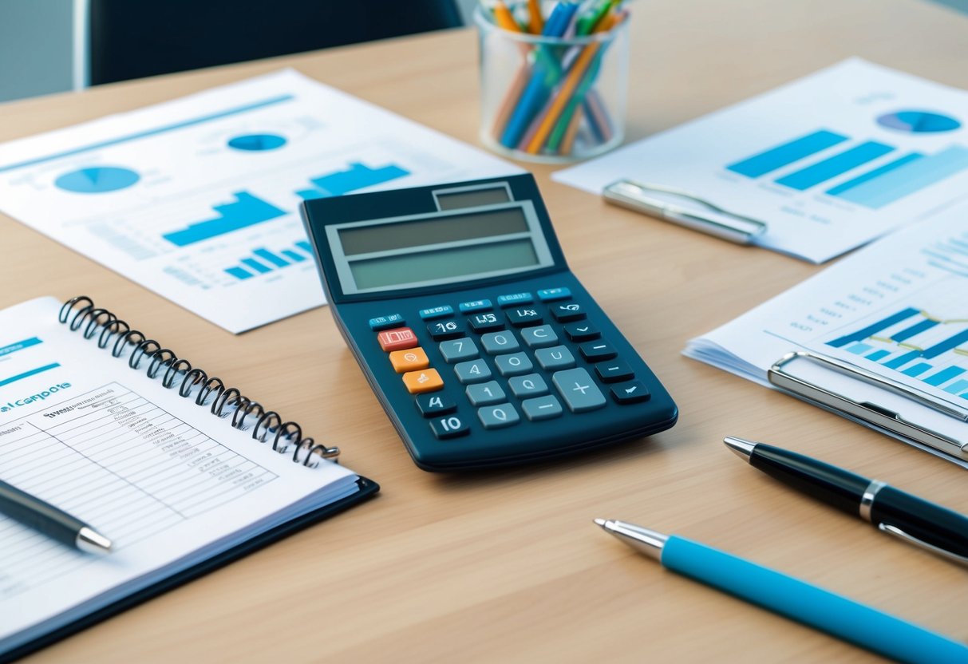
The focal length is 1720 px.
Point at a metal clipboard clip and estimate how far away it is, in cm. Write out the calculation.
Location: (683, 215)
Edges: (606, 187), (761, 235)
Size in pixels = sqrt((761 - 606)^2 + (235 - 187)^2) = 162 px
Actual size ≈ 8.2 cm
Depth = focal length * actual size / size in pixels = 1720 * 8.2 / 162 = 87.1 cm
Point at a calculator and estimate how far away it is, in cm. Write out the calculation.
Location: (478, 326)
Edges: (307, 200), (626, 439)
Size in pixels = sqrt((626 - 307)^2 + (439 - 200)^2) = 399 px
Actual size ≈ 16.5 cm
Depth = focal length * actual size / size in pixels = 1720 * 16.5 / 399 = 71.1 cm
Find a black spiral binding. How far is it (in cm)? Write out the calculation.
Location: (191, 381)
Edges: (64, 305), (337, 462)
Size in pixels = sqrt((337 - 64)^2 + (462 - 305)^2) = 315 px
Actual size ≈ 12.9 cm
Depth = focal length * actual size / size in pixels = 1720 * 12.9 / 315 = 70.4 cm
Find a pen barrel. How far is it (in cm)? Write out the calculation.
Location: (811, 476)
Edges: (752, 452), (863, 496)
Size in pixels = sqrt((863 - 752)^2 + (496 - 452)^2) = 119 px
Actual size ≈ 4.5 cm
Depth = focal length * actual size / size in pixels = 1720 * 4.5 / 119 = 65.0 cm
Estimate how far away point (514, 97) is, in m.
0.944
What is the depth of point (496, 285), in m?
0.745
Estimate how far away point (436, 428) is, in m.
0.660
